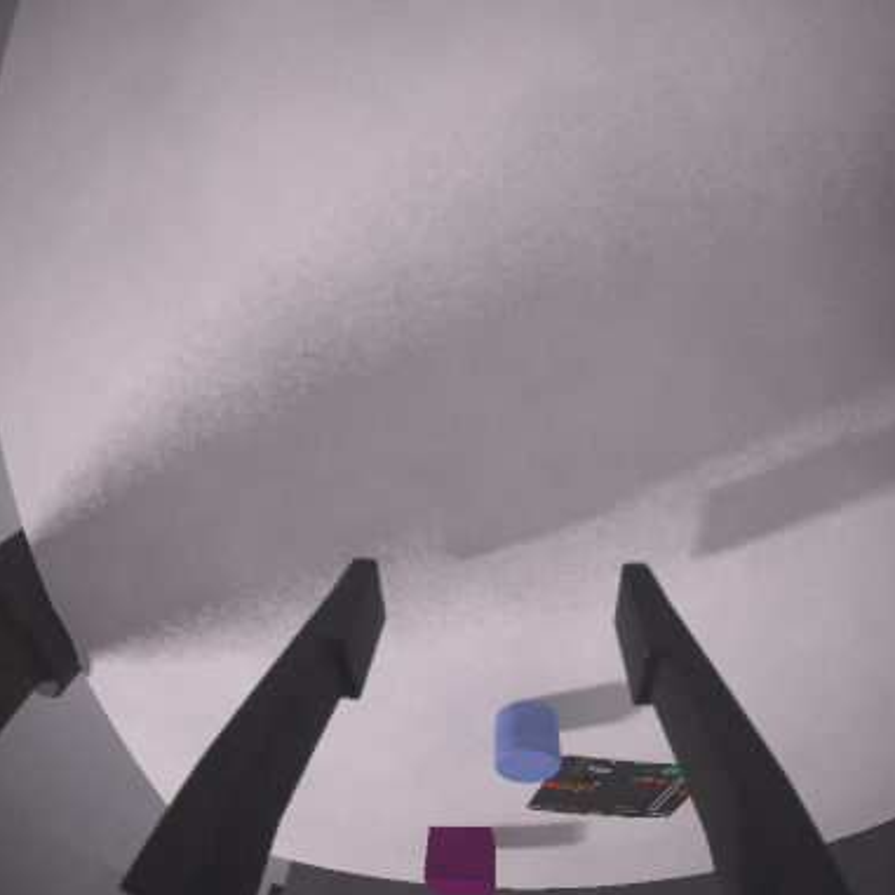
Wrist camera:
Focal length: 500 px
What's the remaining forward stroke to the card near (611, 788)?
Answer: 0.7 inches
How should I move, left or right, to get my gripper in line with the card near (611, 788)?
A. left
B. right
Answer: B. right
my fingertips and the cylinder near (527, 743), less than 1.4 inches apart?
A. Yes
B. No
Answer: B. No
